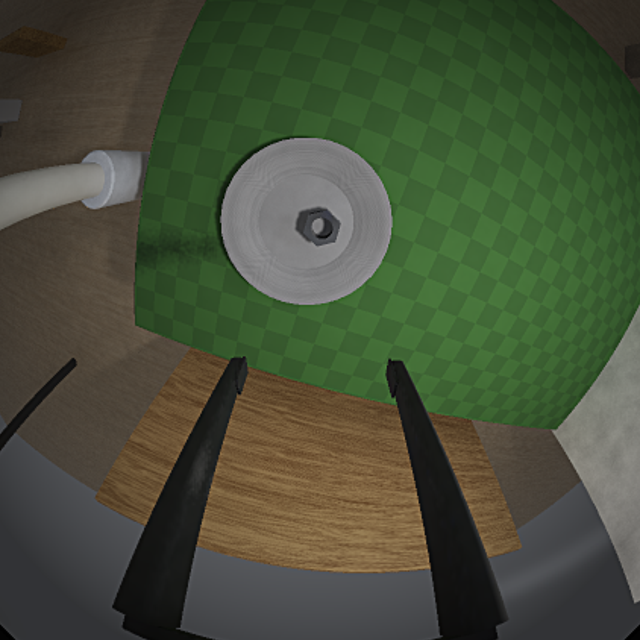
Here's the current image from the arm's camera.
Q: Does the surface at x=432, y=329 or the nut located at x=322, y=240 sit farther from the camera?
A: the surface at x=432, y=329
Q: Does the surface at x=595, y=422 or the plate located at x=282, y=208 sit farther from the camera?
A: the surface at x=595, y=422
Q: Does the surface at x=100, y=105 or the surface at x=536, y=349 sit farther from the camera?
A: the surface at x=100, y=105
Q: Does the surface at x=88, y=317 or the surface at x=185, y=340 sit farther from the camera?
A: the surface at x=88, y=317
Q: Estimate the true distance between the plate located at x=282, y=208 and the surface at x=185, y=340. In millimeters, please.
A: about 260 mm
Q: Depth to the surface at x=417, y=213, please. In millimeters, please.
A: about 314 mm
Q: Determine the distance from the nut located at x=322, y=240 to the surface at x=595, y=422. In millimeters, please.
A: about 750 mm
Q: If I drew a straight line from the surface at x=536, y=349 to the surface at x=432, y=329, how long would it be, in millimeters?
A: about 231 mm
